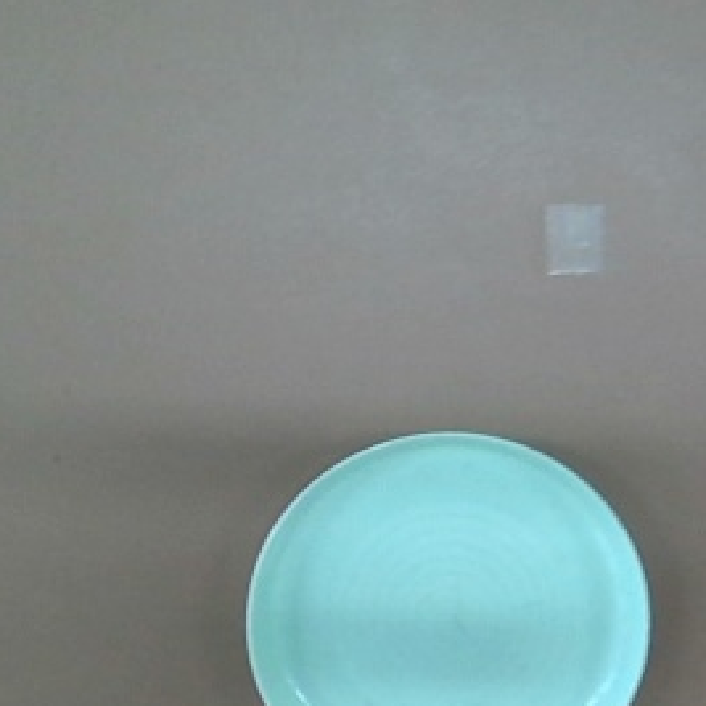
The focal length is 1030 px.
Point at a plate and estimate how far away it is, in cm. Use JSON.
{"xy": [450, 612], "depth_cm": 48.3}
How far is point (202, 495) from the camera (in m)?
0.467
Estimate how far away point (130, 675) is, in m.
0.483
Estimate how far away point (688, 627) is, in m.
0.493
